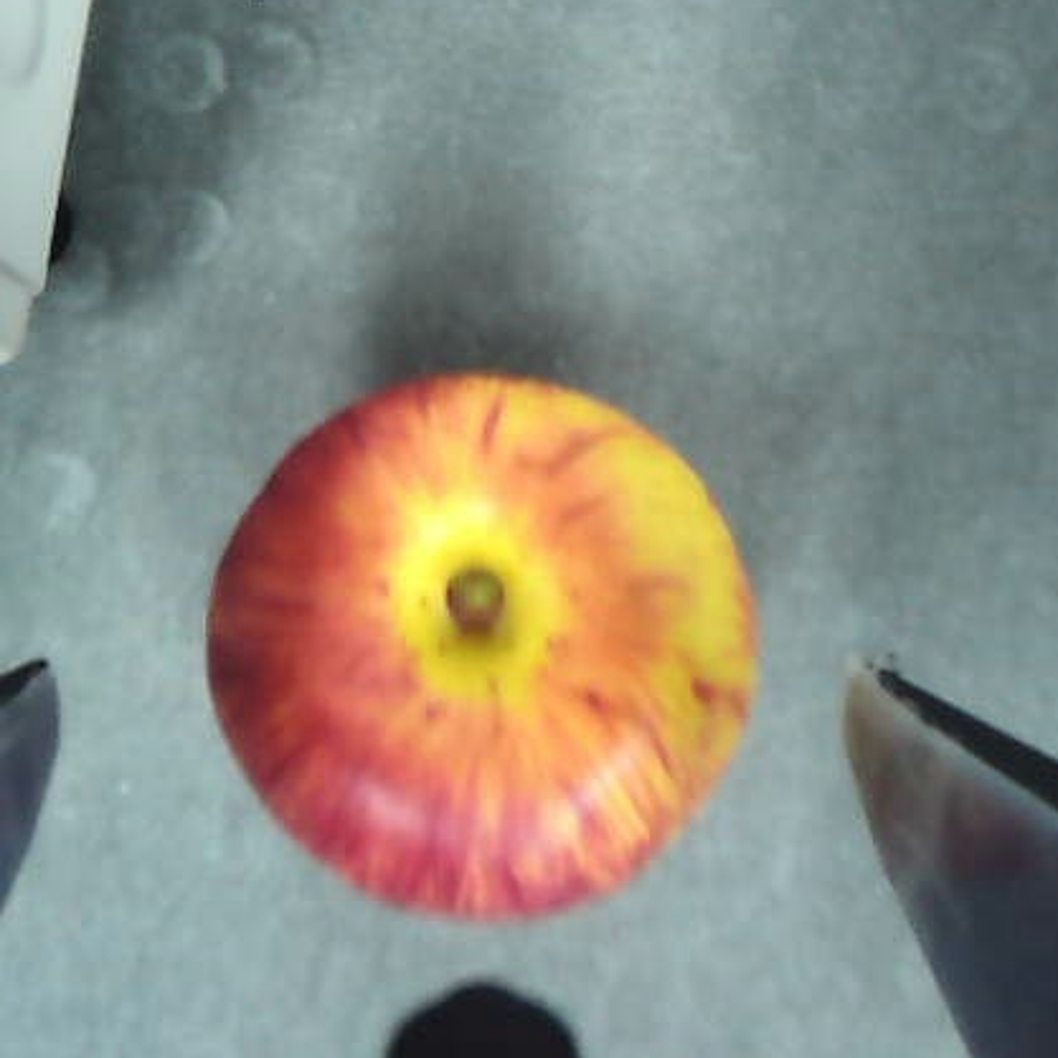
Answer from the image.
> How wide is the apple where the fingers would close on it? No need to be exact.
7 centimeters
> If I'm looking through this camera, how far away is the apple? No need to be exact.
14 centimeters
